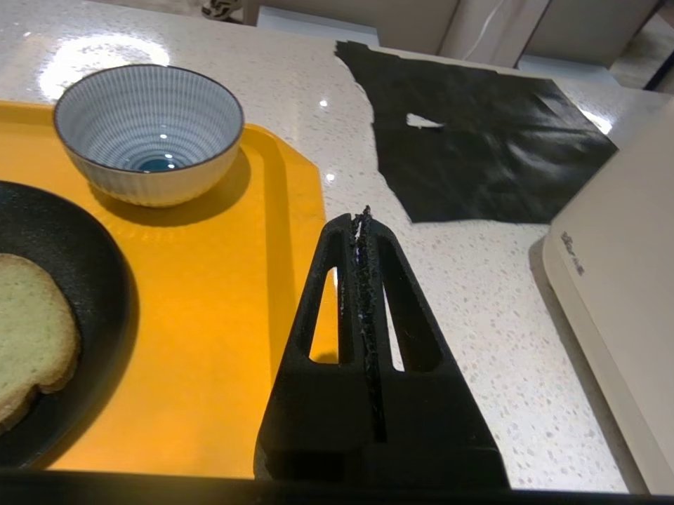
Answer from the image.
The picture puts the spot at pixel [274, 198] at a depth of 0.324 metres.
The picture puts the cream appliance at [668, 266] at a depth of 0.242 metres.
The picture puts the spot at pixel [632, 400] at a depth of 0.259 metres.
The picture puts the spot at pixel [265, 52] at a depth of 0.478 metres.
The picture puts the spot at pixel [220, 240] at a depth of 0.307 metres.
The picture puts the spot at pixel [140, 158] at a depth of 0.321 metres.
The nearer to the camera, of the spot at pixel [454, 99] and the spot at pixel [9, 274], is the spot at pixel [9, 274].
